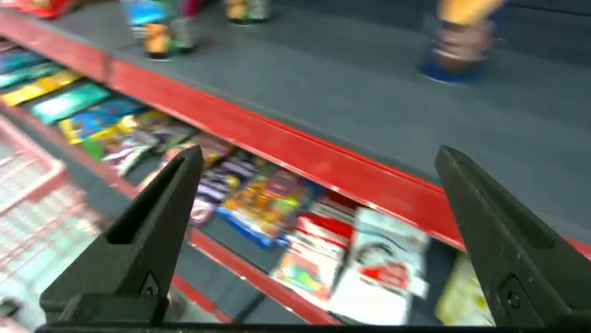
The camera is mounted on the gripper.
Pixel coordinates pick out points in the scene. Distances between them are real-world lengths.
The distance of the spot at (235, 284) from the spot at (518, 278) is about 1.05 m.
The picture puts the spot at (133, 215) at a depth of 0.09 m.
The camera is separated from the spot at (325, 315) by 0.57 m.
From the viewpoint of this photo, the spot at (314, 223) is 0.65 m away.
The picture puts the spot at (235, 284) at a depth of 1.03 m.
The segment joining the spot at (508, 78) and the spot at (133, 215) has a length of 0.42 m.
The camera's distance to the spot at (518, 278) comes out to 0.08 m.
